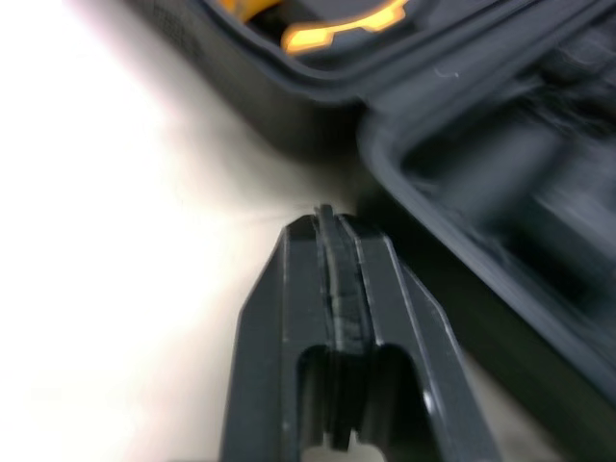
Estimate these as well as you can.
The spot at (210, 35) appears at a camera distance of 11.4 cm.
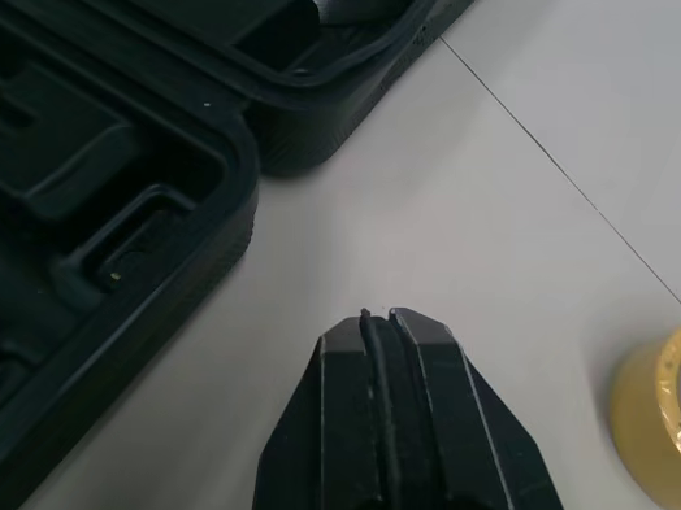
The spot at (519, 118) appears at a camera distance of 15.1 cm.
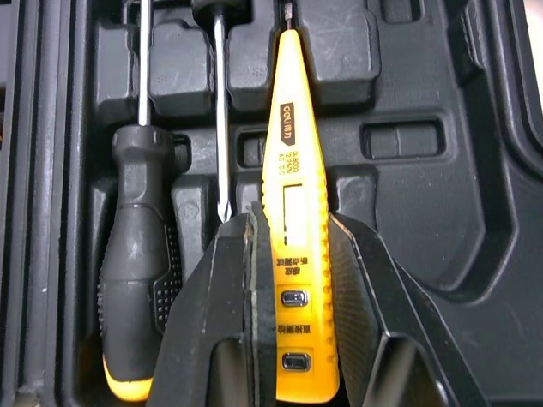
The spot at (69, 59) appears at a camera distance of 11.5 cm.
